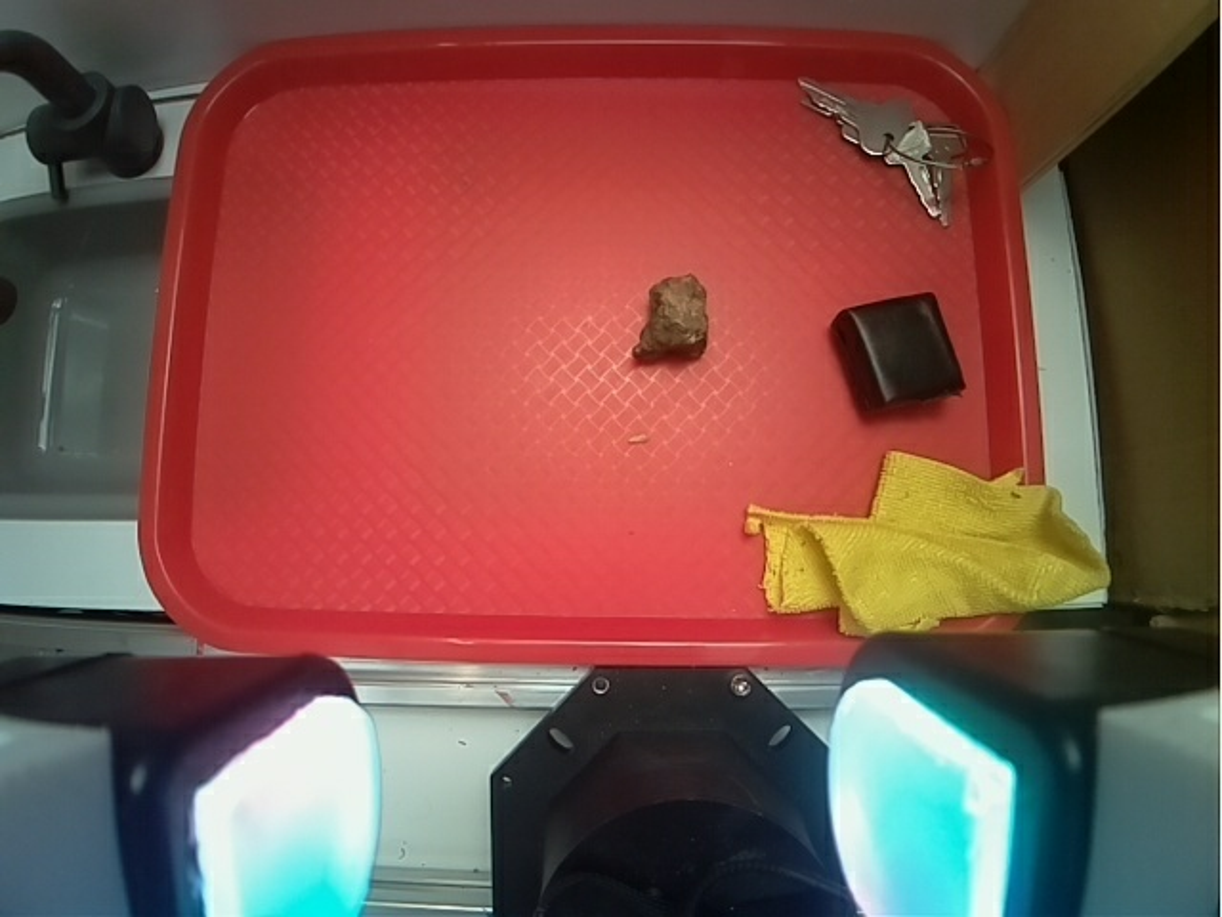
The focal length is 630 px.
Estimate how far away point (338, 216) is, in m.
0.308
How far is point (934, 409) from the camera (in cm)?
29.9
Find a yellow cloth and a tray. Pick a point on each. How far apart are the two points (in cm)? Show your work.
Yellow cloth: pixel (928, 553), depth ≈ 27.5 cm
Tray: pixel (573, 625), depth ≈ 28.6 cm
Offset across the image ≈ 16.2 cm
Depth offset = 28.6 − 27.5 = 1.1 cm
Straight-line distance = √(offset across the image² + depth offset²) = √(16.2² + 1.1²) = 16.2 cm
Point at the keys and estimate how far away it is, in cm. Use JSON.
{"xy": [896, 136], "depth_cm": 30.5}
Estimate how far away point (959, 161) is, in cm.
30.2
